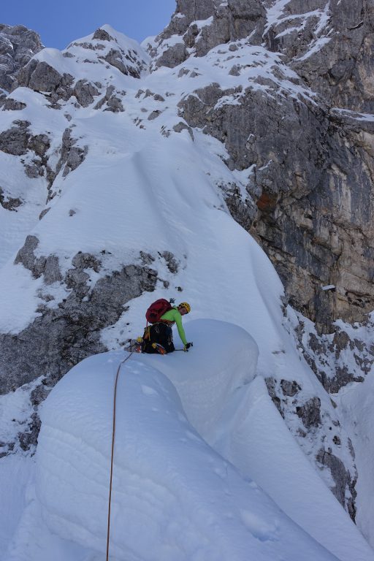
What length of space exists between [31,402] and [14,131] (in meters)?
21.3

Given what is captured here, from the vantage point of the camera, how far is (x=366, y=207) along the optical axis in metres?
28.4

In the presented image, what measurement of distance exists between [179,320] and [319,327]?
1954 centimetres

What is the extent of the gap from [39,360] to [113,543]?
7.27 metres

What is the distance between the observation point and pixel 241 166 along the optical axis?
79.8 ft

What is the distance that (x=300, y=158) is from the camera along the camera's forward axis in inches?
1022

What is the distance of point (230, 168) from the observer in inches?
942

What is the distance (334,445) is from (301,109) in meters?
24.7

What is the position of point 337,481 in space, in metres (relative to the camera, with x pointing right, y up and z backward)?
(3.90, -5.23, -9.62)

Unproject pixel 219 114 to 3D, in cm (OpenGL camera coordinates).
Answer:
(231, 1183, -2636)

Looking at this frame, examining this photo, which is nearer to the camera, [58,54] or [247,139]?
[247,139]

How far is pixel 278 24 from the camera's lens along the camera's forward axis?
121 feet

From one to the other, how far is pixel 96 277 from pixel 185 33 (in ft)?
128

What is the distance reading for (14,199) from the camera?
2111 centimetres

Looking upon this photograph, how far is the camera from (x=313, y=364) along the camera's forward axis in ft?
52.4

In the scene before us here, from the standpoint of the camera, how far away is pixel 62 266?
11531 millimetres

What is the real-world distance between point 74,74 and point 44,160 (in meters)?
14.6

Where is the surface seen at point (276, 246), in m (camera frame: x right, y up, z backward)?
(6.15, 2.33, -25.45)

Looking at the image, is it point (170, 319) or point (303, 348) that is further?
point (303, 348)

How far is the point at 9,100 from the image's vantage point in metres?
27.5

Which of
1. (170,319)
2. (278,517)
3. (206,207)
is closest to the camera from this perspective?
(278,517)

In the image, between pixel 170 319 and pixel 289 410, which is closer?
pixel 170 319

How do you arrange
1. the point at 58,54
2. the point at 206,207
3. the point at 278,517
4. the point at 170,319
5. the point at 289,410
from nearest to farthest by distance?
1. the point at 278,517
2. the point at 170,319
3. the point at 289,410
4. the point at 206,207
5. the point at 58,54
